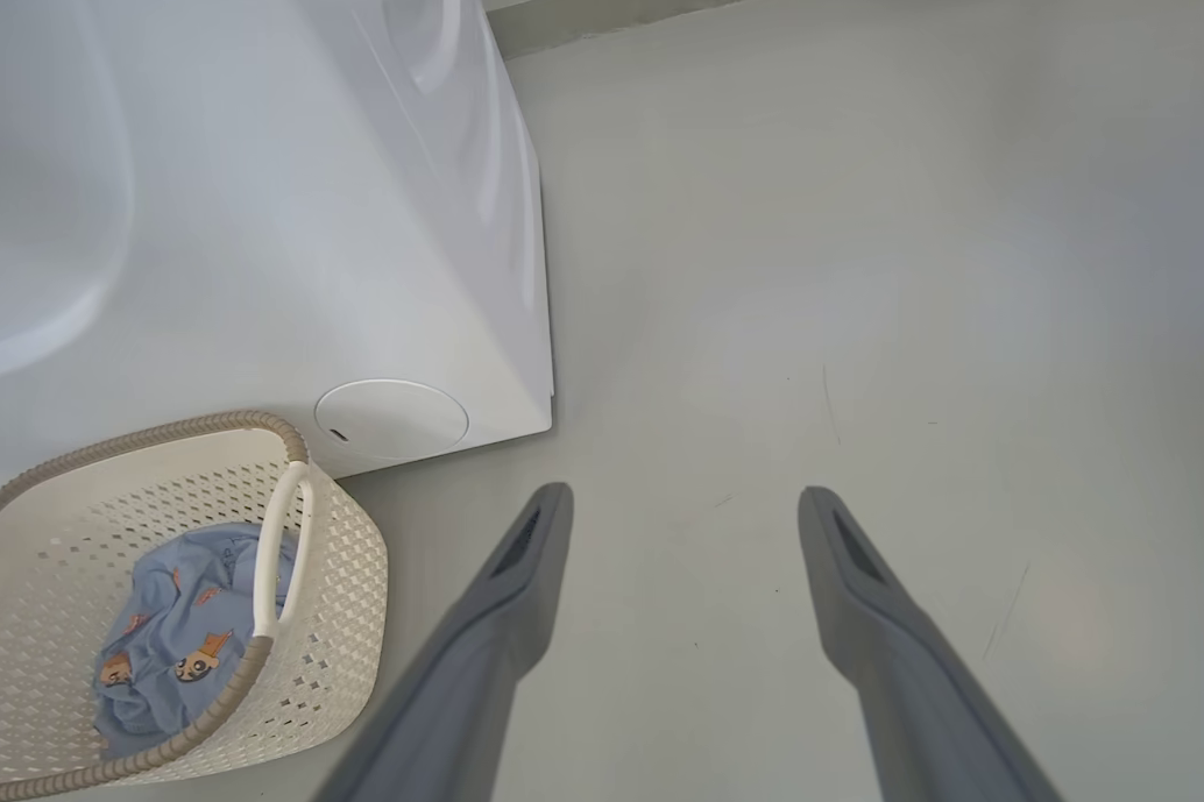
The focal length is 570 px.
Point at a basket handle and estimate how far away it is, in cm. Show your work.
Location: (297, 474)
Edges: (267, 636), (299, 462)
Size in pixels = √((299 − 267)² + (636 − 462)²) = 177 px
Actual size ≈ 10.2 cm
Distance = focal length × actual size ÷ size in pixels = 570 × 10.2 ÷ 177 = 32.8 cm
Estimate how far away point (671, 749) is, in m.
0.36
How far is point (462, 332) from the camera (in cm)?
37.3
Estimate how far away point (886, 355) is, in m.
0.48
